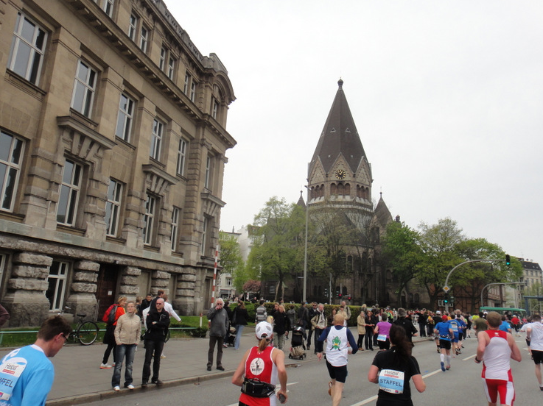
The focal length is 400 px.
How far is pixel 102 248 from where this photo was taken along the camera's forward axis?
16941 millimetres

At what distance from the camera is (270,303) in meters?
31.9

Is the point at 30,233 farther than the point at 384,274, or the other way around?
the point at 384,274

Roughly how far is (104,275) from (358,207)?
61.6 metres

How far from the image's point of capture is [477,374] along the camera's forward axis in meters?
12.3

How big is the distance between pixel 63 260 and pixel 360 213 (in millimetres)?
62060

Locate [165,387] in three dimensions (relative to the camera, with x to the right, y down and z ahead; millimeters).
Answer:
(-2297, 4010, 8656)

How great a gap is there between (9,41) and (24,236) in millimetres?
6491

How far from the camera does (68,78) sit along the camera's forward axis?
15679 millimetres

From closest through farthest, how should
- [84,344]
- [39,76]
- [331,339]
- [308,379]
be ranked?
[331,339]
[308,379]
[84,344]
[39,76]

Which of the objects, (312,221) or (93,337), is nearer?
(93,337)

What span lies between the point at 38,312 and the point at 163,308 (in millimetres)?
7248

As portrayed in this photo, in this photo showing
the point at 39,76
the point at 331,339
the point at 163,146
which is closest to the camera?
the point at 331,339

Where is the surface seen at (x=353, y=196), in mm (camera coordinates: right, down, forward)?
(15821, -1204, 78357)

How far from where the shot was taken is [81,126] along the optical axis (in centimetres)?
1564

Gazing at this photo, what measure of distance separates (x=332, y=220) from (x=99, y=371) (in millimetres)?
46827

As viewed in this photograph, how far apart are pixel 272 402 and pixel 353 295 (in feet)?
215

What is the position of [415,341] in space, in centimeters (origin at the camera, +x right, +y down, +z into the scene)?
(875, 843, 2460)

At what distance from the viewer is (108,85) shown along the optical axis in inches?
706

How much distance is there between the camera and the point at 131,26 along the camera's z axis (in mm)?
20370

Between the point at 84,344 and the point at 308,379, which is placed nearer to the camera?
the point at 308,379

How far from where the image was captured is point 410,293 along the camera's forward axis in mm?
76163

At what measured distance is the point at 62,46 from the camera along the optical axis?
15467 mm
